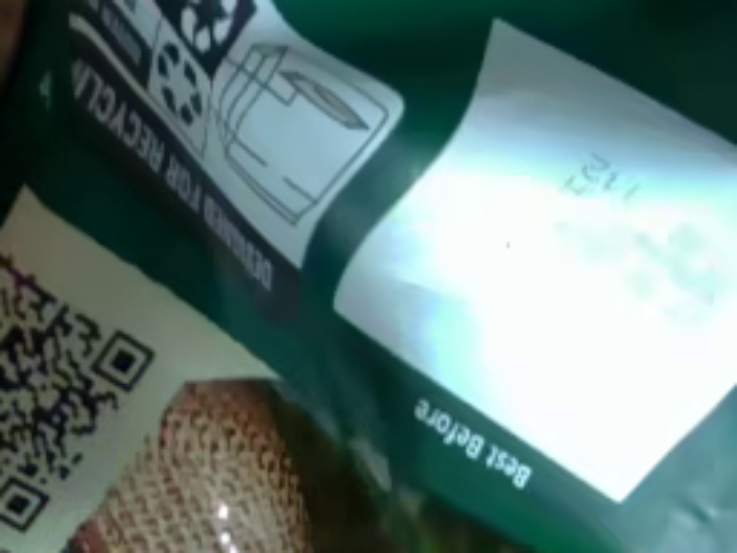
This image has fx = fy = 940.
[request] Would you say pixel (318,404) lies more than 280 mm from where the camera is?
[reply] No.
[request] distance from camera to pixel (689,283)? No need to be exact. Tell me briefly.
[reply] Measured from the camera, pixel (689,283) is 142 mm away.
[request] At what distance from the camera does pixel (277,30) appear? No need to be exact. Tell me briefly.
[reply] Along the camera's viewing axis, pixel (277,30) is 124 mm out.
